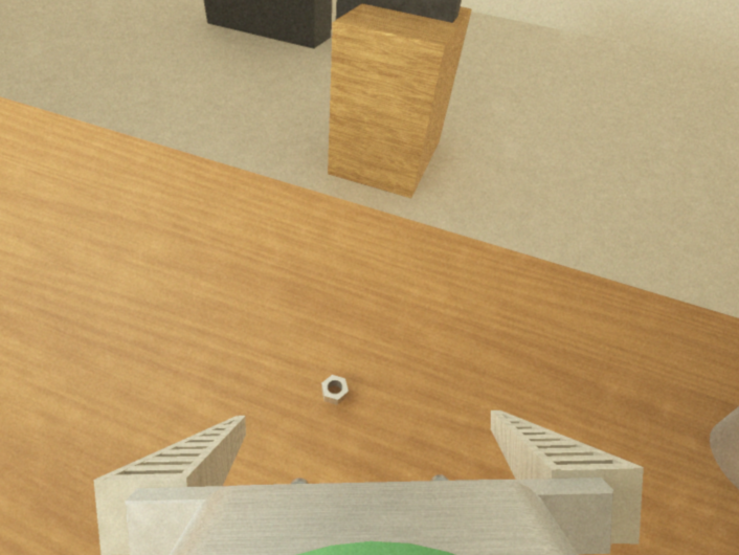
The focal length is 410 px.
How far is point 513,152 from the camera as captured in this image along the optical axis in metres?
2.047

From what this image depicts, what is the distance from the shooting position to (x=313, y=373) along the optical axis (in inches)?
9.05

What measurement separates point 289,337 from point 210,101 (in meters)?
2.214

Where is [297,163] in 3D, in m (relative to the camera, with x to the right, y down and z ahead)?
(-0.314, -0.497, 1.775)

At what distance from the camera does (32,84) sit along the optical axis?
2020 mm

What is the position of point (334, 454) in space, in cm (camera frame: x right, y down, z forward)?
(-1.7, 8.8, 20.1)

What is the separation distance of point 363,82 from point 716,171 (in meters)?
1.972

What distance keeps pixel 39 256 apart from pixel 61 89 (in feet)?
7.786

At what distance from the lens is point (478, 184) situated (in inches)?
71.21

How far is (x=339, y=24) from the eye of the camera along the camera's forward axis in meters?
1.321

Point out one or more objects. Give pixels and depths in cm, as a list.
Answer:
- nut (334, 382): 22.3 cm

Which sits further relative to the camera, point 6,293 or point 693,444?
point 6,293

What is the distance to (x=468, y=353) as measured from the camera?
0.821 feet

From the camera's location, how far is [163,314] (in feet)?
0.809

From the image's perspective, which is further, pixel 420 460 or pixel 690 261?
pixel 690 261

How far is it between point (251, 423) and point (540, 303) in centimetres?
20.5

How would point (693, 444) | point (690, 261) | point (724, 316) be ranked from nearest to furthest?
point (693, 444), point (724, 316), point (690, 261)

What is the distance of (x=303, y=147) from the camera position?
187.5 cm
